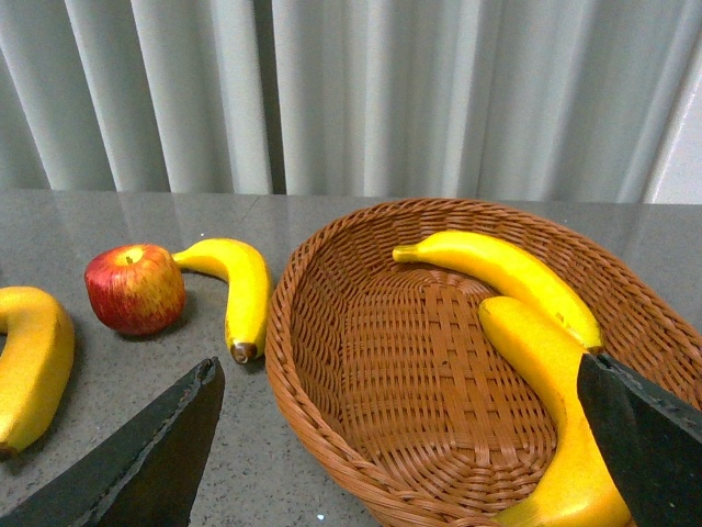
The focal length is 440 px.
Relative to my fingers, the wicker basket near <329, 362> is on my left.
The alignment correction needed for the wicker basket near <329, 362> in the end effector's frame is 0.024 m to the left and 0.140 m down.
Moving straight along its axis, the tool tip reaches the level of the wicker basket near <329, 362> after 0.156 m.
